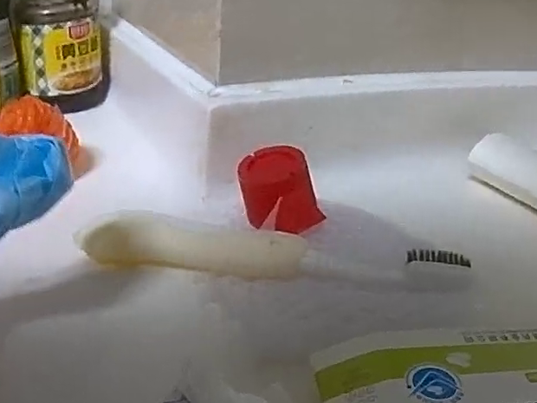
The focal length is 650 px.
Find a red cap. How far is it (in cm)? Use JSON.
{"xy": [280, 187], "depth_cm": 28.5}
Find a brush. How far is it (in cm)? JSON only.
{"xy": [248, 250], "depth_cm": 27.8}
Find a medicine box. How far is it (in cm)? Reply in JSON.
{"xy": [525, 402], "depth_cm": 19.7}
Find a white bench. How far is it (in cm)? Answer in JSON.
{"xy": [456, 133], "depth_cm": 39.8}
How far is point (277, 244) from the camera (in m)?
0.275
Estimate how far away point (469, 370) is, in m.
0.209
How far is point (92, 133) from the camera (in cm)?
41.2
